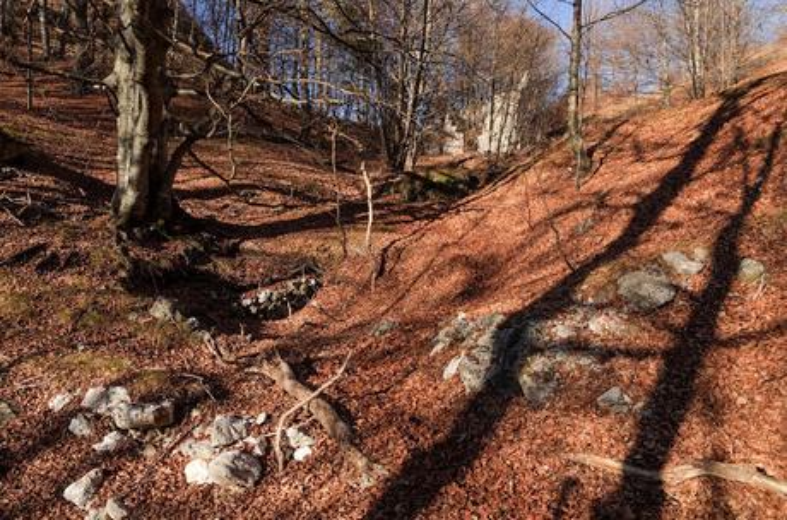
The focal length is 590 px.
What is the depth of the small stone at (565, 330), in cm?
788.9
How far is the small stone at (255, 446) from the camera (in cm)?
707.4
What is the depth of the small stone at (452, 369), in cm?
799.4
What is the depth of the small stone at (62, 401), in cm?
755.5
